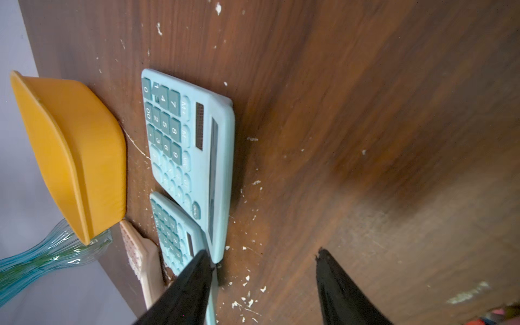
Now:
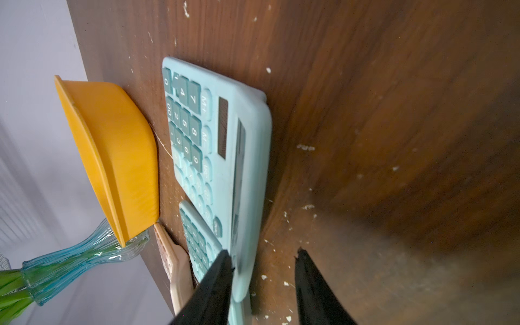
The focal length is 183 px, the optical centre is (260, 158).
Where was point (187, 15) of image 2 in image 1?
[160, 33]
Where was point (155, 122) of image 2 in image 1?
[124, 119]
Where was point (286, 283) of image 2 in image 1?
[244, 248]
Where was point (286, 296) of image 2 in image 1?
[245, 258]
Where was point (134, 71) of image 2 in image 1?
[102, 71]
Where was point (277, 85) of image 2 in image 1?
[231, 95]
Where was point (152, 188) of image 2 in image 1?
[120, 183]
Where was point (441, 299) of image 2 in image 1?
[331, 230]
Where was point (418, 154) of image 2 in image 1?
[312, 140]
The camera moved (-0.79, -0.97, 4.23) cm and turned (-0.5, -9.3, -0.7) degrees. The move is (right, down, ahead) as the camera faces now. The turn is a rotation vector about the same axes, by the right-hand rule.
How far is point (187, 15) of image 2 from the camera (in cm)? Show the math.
In image 1: (160, 33)
Lens distortion: small, but non-square pixels can throw off triangulation
Depth by eye ≈ 13.3 cm
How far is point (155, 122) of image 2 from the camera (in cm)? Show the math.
In image 1: (124, 119)
Lens distortion: small
Without the rotation = (124, 119) rotated by (0.5, 9.3, 0.7) degrees = (166, 120)
Parallax in x = 166 - 155 = 11 px
Pixels from centre = 166 - 260 = -94 px
Depth = (focal length * move right - pixels from centre * move ahead) / parallax = (183 * (-0.79) - (-94) * 4.23) / 11 = (-144.57 - (-397.62)) / 11 = 253.05 / 11 = 23.0 cm
